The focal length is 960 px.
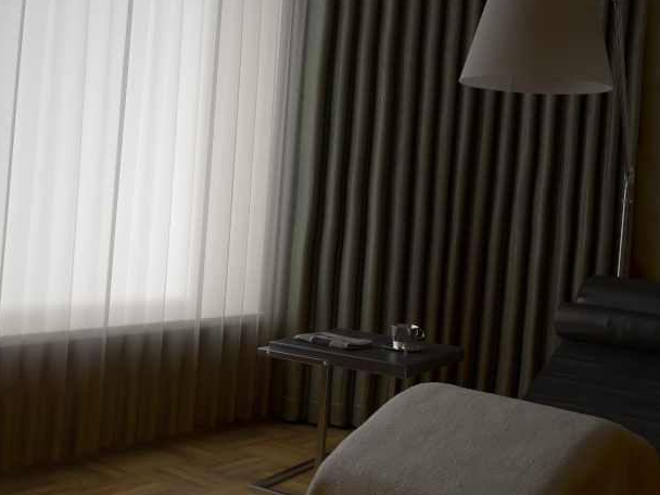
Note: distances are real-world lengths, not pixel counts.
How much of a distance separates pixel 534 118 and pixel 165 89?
1.69 meters

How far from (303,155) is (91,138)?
1.10 meters

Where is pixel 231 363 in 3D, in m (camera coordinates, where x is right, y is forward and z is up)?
(-0.41, 4.03, -0.48)

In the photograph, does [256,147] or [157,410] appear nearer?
[157,410]

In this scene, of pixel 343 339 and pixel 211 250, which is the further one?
pixel 211 250

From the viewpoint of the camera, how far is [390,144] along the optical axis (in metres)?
4.24

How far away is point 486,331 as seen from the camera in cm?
438

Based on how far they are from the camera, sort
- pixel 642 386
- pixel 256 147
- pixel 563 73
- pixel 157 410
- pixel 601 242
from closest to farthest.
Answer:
pixel 563 73 < pixel 642 386 < pixel 157 410 < pixel 256 147 < pixel 601 242

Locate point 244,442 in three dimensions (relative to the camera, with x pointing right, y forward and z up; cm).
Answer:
(-35, 392, -79)

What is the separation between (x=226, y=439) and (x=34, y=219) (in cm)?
127

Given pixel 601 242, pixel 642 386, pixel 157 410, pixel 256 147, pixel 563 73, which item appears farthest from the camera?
pixel 601 242

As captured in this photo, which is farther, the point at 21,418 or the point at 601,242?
the point at 601,242

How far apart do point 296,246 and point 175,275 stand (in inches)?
26.3

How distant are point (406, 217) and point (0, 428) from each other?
6.26ft

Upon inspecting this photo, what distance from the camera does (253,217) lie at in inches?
161

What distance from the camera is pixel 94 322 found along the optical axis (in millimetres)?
3431

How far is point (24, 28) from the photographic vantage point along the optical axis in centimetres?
312

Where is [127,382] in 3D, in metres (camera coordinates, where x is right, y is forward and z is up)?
(-0.76, 3.61, -0.51)

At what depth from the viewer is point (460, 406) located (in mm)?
2637

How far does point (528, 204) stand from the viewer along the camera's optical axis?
4.40m

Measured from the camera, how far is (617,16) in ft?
11.6

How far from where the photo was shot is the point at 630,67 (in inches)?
170

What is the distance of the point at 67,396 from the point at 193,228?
0.81 metres
